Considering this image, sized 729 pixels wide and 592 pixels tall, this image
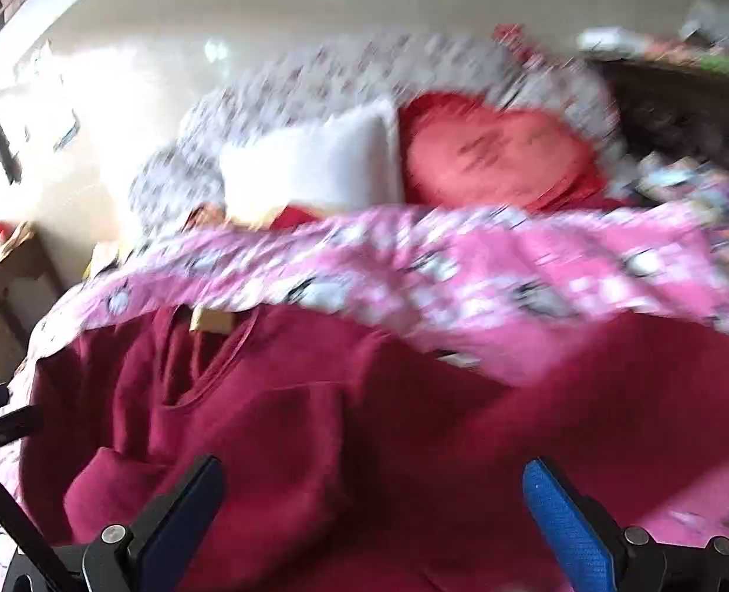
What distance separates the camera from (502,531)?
4.87 inches

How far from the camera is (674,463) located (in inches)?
4.90

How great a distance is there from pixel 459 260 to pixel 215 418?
248mm

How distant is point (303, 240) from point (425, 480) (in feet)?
1.173

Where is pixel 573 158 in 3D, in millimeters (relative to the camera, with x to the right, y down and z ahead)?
(394, -282, 579)

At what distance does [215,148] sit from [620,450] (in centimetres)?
97.5

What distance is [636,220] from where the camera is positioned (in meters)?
0.390

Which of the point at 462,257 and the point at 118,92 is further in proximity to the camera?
the point at 118,92

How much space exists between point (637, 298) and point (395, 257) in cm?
23.2

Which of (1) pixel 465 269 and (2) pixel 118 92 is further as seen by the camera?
(2) pixel 118 92

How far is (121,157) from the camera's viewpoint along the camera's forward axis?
1.116 metres

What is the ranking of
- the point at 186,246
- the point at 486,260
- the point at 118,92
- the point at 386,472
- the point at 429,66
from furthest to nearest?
the point at 118,92 → the point at 429,66 → the point at 186,246 → the point at 486,260 → the point at 386,472

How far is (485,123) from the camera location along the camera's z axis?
0.669 meters

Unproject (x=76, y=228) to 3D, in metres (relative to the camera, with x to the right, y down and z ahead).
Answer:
(-1.350, -0.384, 1.289)

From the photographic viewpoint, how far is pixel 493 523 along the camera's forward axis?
0.126 meters

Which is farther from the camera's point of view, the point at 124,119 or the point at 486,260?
the point at 124,119

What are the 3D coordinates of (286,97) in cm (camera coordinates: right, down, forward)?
(-18.6, -48.8, 76.7)

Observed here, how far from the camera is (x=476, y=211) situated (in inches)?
15.53

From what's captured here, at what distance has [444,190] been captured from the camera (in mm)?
681

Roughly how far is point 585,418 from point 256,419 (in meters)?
0.163

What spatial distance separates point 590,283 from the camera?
27.8 centimetres

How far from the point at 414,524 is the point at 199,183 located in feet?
3.065

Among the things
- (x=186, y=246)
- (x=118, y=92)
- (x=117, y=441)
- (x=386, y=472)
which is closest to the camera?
(x=386, y=472)
